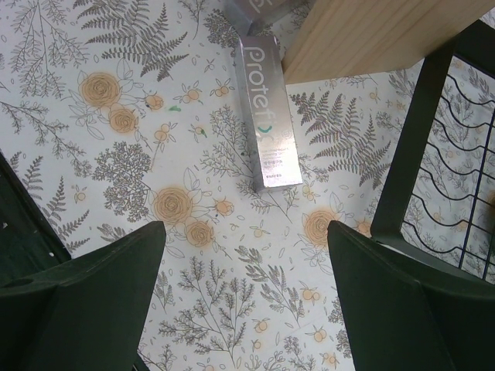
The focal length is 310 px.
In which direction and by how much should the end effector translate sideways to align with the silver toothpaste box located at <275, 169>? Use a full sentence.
Seen from the wrist camera, the silver toothpaste box located at <275, 169> is offset from the fingertips by 29mm to the right.
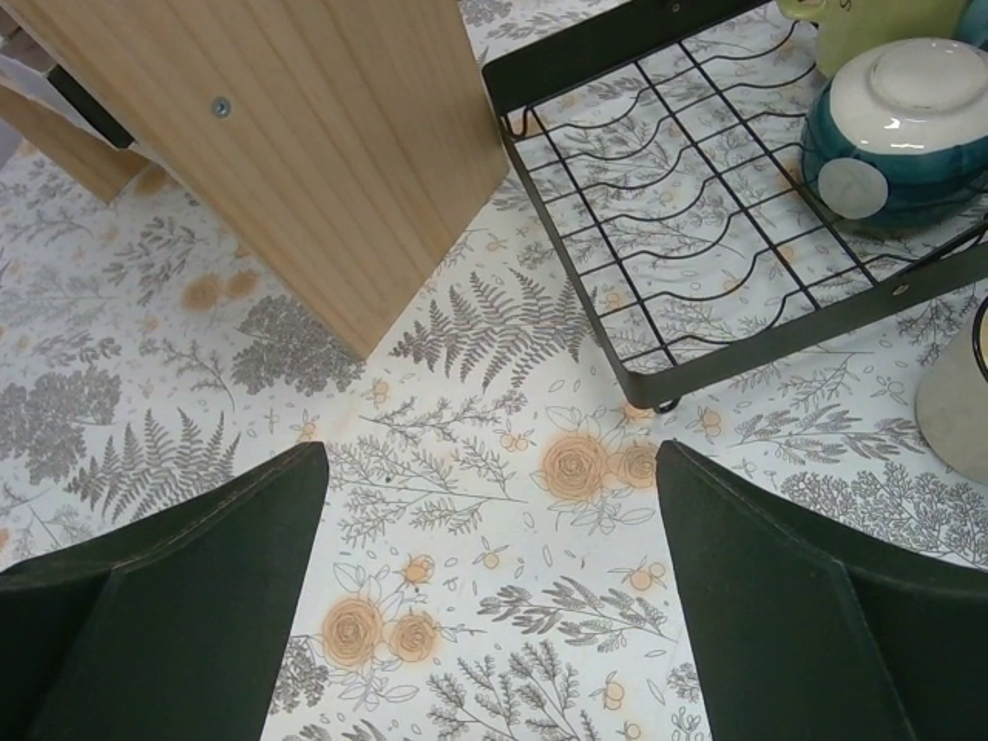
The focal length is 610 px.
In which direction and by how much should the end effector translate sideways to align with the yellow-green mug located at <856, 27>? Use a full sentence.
Seen from the wrist camera, the yellow-green mug located at <856, 27> is offset from the fingertips by 232mm to the right.
